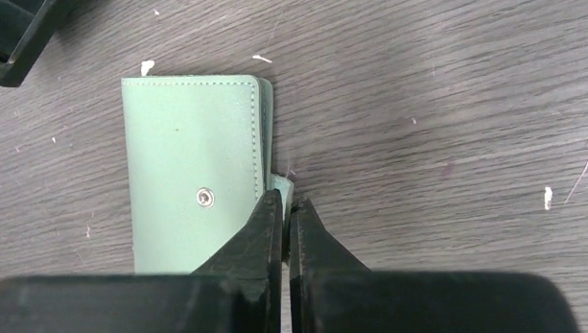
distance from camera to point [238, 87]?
Its depth is about 169 millimetres.
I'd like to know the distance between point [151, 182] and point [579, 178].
About 174 millimetres.
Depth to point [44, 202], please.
Roughly 254 millimetres.
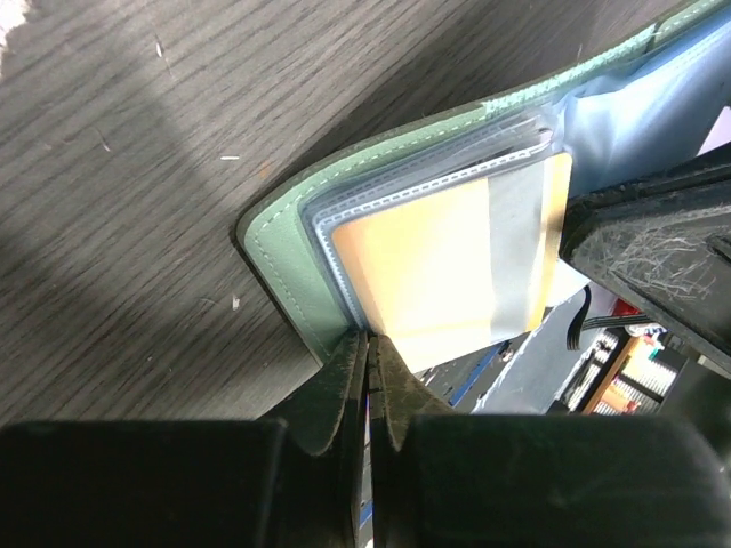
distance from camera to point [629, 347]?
Its depth is about 2732 millimetres.
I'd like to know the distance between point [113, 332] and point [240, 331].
About 30 millimetres.
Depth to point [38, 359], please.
Roughly 78 millimetres.
